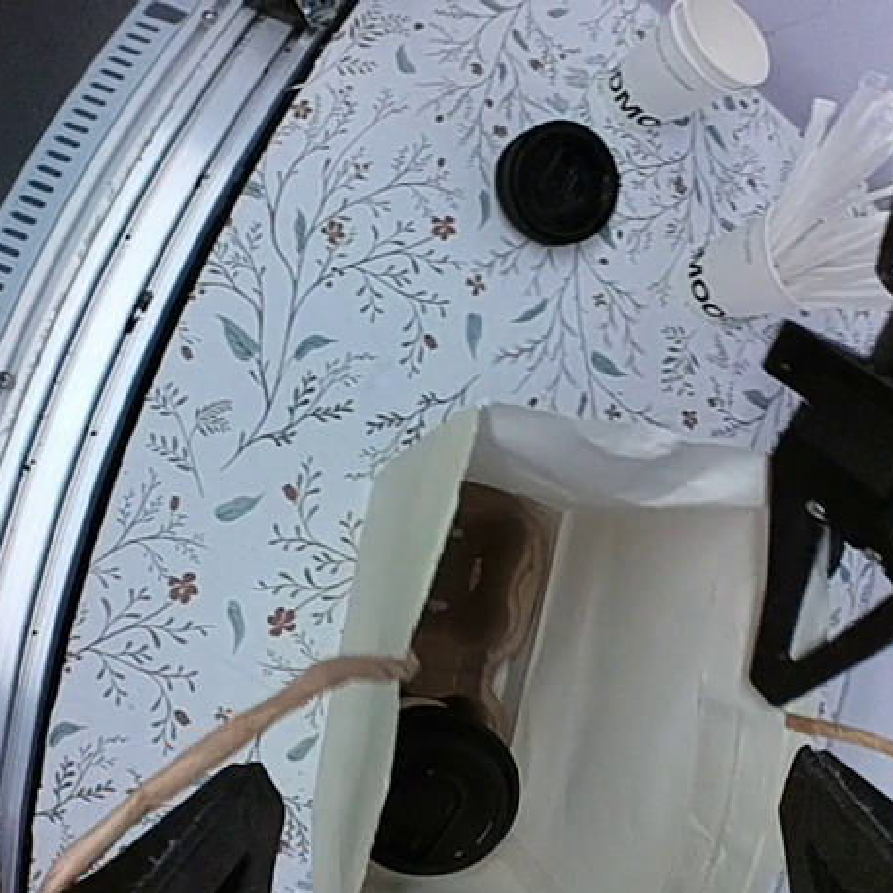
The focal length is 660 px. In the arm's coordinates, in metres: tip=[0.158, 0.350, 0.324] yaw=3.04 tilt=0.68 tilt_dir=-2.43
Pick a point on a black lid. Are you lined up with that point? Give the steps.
Black lid: at (557, 176)
Where the gripper would land if it went straight down: (265, 574)
Error right in the picture: about 0.192 m
Error up in the picture: about 0.269 m
Picture right, in the arm's axes = (cos(yaw), sin(yaw)) = (cos(3.04), sin(3.04)) = (-0.995, 0.101)
Picture up, in the arm's axes = (-sin(yaw), cos(yaw)) = (-0.101, -0.995)
Move = error right * picture right + error up * picture up = 0.192 * (-0.995, 0.101) + 0.269 * (-0.101, -0.995) = (-0.218, -0.248) m
Target = tip + move = (0.158, 0.350) + (-0.218, -0.248) = (-0.060, 0.102) m
Length of the move = sqrt((-0.218)^2 + (-0.248)^2) = 0.330 m
Lined up (within 0.02 m)? 0.330 >= 0.02, so no
